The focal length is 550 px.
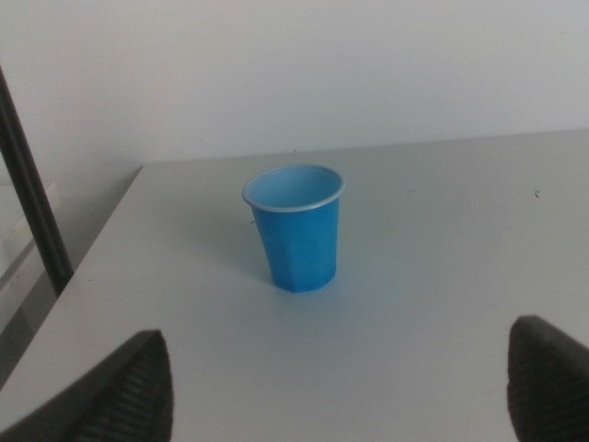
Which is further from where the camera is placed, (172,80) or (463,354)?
(172,80)

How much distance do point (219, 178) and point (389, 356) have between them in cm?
34.3

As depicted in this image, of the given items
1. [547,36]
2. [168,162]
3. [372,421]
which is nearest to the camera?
[372,421]

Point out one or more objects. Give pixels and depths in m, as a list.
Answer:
- dark vertical bar [7, 135]: 0.424 m

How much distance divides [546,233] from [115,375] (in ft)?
1.452

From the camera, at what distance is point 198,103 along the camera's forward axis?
650mm

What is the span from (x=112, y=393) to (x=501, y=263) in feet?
1.280

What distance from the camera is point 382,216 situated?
519 millimetres

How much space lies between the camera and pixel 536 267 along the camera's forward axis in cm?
42.3

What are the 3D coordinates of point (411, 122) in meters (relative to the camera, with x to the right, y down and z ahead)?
(0.137, -0.116, 0.646)

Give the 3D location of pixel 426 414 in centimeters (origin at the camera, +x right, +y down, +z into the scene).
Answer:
(7.5, 11.0, 31.2)

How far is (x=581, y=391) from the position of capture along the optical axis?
8.6cm

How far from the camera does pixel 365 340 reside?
37.2cm

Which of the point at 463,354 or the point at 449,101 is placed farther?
the point at 449,101

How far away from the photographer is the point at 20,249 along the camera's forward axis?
57.6 cm

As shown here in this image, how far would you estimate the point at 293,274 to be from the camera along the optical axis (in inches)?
16.54

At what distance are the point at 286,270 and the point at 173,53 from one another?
325 mm

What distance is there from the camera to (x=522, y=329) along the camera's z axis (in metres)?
0.108
